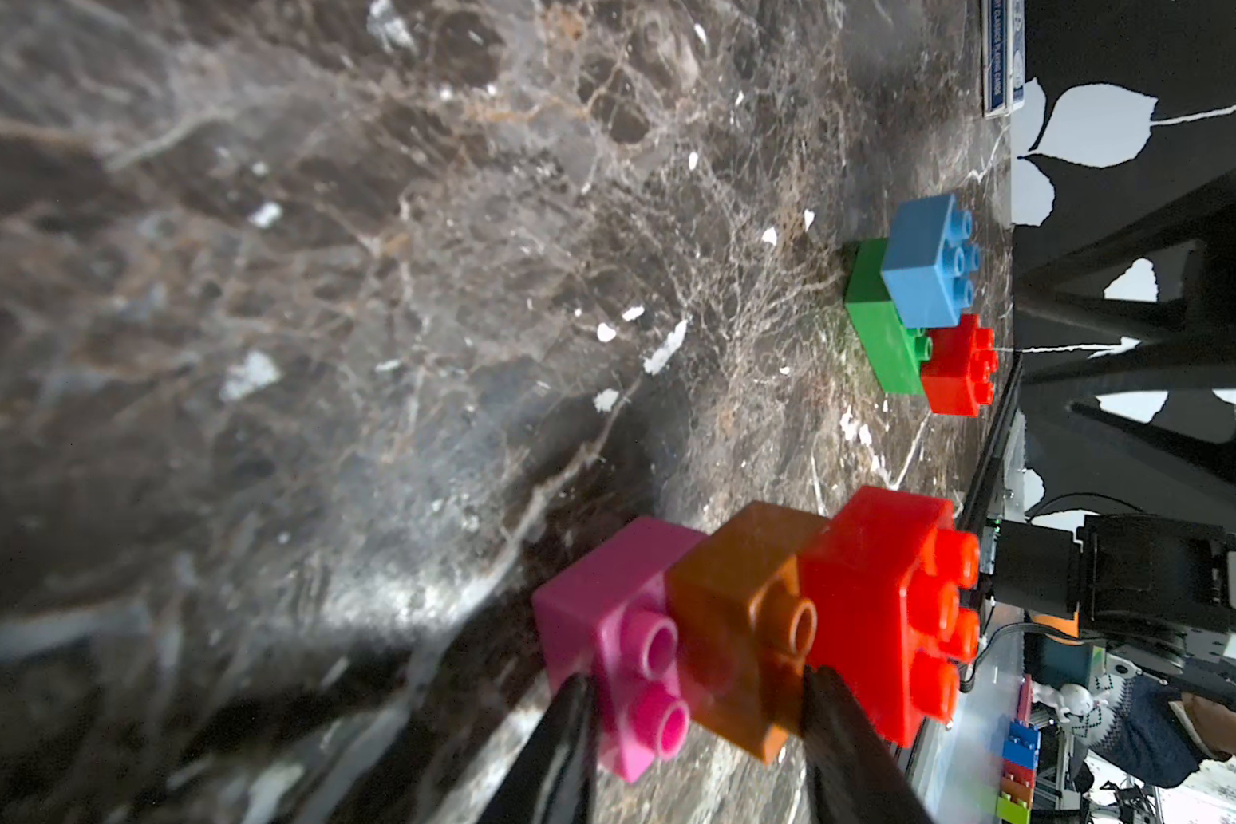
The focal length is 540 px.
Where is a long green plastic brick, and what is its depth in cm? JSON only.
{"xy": [896, 347], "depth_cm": 22.3}
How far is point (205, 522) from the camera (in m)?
0.063
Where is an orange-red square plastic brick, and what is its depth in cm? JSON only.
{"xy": [886, 566], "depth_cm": 9.5}
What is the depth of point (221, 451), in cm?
6.4
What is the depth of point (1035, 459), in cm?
70.8
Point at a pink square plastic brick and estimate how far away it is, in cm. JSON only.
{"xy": [603, 613], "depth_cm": 9.1}
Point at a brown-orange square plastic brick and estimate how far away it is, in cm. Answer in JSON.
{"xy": [741, 613], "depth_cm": 9.0}
